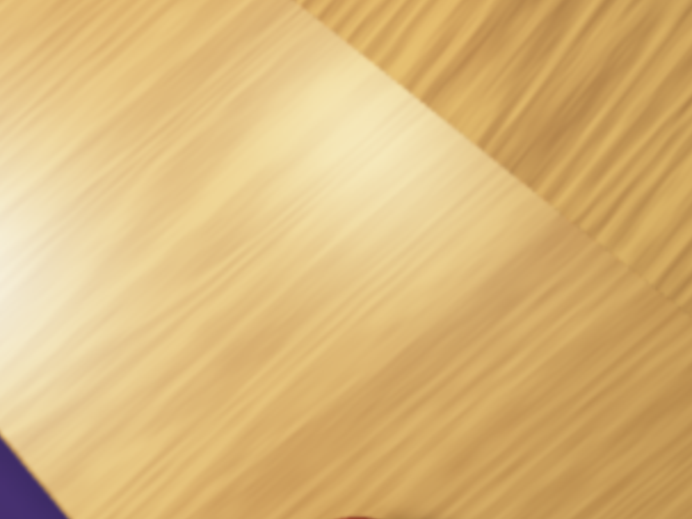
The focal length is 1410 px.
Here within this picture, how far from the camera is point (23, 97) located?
0.611m

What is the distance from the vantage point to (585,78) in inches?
23.46

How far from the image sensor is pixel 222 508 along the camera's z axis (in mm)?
603

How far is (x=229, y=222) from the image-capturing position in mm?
605
